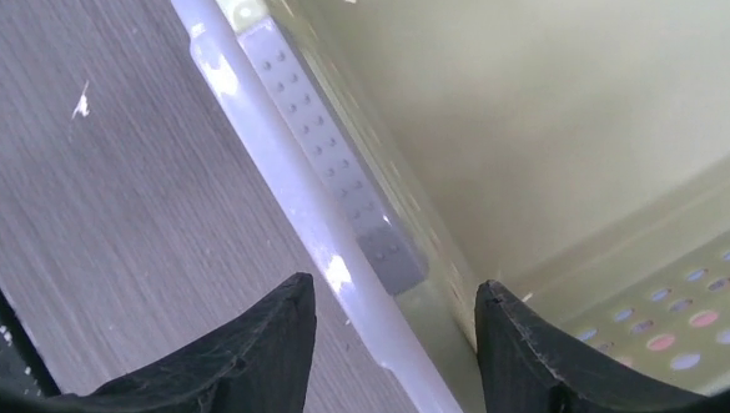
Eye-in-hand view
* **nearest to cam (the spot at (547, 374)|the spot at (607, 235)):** spot at (547, 374)
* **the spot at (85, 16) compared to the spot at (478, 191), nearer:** spot at (478, 191)
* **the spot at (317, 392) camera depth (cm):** 31.0
